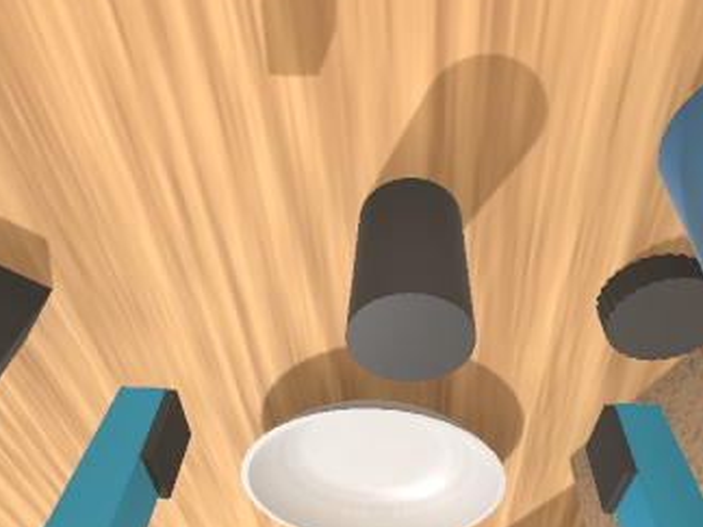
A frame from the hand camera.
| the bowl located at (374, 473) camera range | 26.8 cm |
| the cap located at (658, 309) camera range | 17.7 cm |
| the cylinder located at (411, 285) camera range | 13.0 cm |
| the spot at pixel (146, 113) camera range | 16.1 cm |
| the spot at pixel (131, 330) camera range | 22.1 cm |
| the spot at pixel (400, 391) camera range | 23.3 cm |
